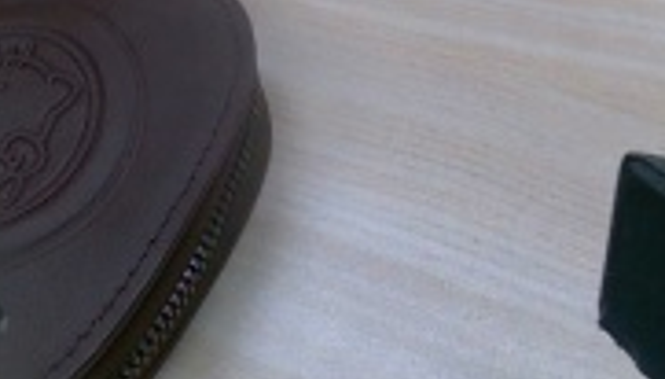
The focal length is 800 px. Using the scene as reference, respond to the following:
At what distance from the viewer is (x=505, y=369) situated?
0.482 ft

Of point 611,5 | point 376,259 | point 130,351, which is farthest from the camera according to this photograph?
point 611,5

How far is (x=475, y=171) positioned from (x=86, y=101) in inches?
3.08

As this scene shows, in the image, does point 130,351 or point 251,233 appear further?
point 251,233

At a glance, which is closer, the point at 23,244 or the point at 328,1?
the point at 23,244

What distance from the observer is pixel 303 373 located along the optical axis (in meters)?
0.15

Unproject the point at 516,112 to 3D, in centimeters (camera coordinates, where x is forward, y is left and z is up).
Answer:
(16.9, -3.7, 1.6)

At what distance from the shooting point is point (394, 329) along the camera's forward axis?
0.15 m

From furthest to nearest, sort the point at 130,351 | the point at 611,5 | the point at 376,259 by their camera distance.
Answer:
the point at 611,5 > the point at 376,259 > the point at 130,351

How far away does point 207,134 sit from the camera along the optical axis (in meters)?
0.14

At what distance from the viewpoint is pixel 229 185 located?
149 mm

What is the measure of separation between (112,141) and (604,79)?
10.0 cm

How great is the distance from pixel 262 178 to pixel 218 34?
0.03 metres

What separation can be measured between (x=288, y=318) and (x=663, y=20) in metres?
0.10

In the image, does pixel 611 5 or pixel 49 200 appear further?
pixel 611 5

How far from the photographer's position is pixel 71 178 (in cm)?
14.2

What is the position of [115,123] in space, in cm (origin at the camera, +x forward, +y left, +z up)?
(14.7, 4.1, 1.3)

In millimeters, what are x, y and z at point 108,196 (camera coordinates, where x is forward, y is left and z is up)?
(140, 40, -1)

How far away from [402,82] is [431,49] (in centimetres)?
1.1

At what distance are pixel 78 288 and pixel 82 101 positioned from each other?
1.54 inches

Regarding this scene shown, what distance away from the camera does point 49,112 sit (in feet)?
0.49

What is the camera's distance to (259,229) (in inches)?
6.43

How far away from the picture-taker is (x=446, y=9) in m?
0.18
